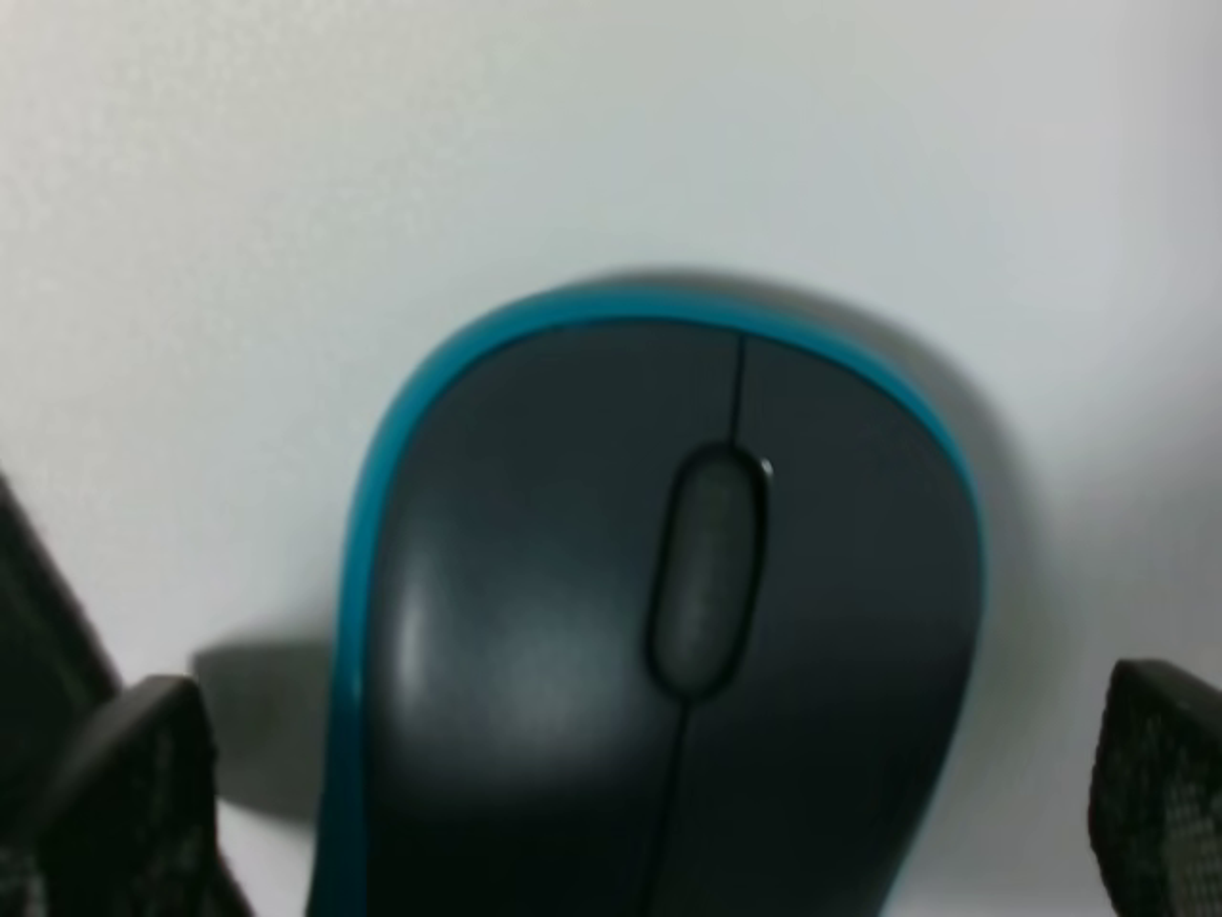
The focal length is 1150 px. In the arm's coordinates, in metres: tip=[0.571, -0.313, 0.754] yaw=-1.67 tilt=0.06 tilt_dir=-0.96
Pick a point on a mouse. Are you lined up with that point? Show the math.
Mouse: at (663, 587)
Spot straight below the gripper: (652, 762)
Gap right in the image ≈ -0.001 m
Gap up in the image ≈ 0.028 m
Image right, in the arm's axes = (cos(yaw), sin(yaw)) = (cos(-1.67), sin(-1.67)) = (-0.099, -0.995)
Image up, in the arm's axes = (-sin(yaw), cos(yaw)) = (0.995, -0.099)
Move = gap right × image right + gap up × image up = -0.001 × (-0.099, -0.995) + 0.028 × (0.995, -0.099) = (0.028, -0.002) m
New position = tip + move = (0.571, -0.313) + (0.028, -0.002) = (0.599, -0.315) m
Distance to move = √(0.028² + (-0.002)²) = 0.028 m
Lined up (within 0.02 m)? 0.028 ≥ 0.02, so no
